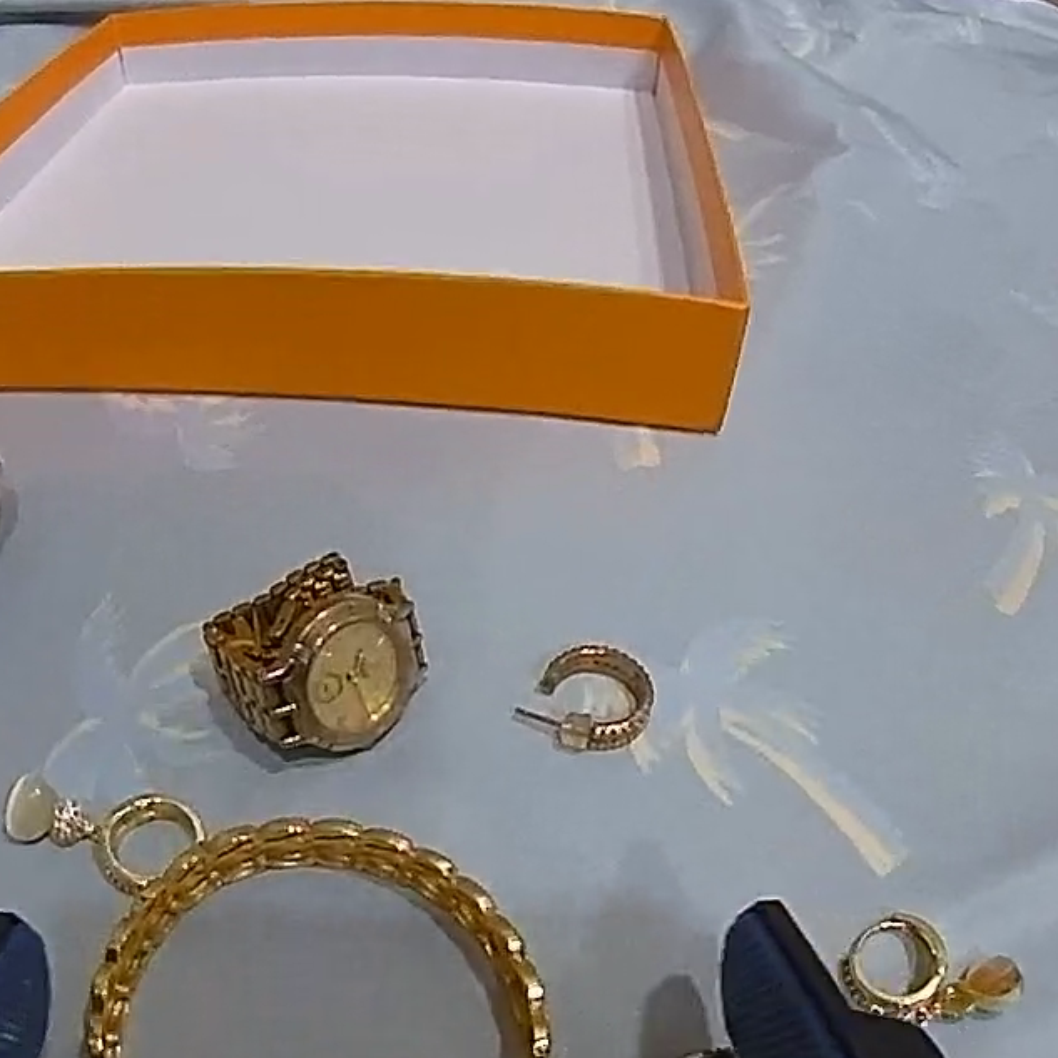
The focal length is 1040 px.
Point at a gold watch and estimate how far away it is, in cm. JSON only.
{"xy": [321, 662], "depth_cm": 14.7}
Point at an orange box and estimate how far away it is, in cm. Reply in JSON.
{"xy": [378, 203], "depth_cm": 27.2}
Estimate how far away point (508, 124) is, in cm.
30.6
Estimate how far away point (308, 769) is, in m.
0.154
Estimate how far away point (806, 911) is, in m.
0.136
